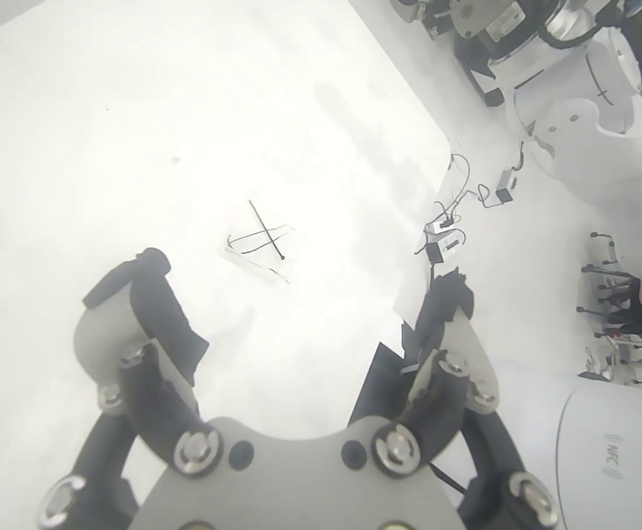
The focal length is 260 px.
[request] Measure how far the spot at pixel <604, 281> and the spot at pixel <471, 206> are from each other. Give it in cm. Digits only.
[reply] 270.4
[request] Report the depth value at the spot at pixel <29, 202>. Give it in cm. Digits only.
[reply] 24.0
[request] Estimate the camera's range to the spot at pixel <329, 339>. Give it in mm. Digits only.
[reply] 413
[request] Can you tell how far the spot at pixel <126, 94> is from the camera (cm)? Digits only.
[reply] 29.6
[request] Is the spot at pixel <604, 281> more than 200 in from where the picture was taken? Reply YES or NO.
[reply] NO
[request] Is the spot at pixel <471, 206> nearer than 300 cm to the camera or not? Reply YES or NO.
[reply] YES
